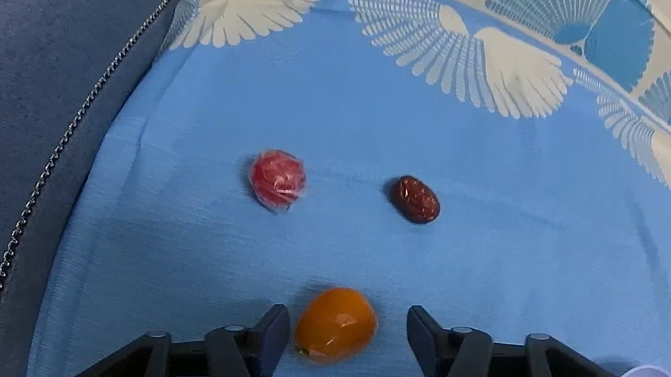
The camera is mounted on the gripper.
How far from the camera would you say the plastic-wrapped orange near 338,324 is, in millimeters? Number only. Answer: 160
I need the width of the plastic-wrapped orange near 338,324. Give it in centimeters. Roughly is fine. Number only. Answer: 4
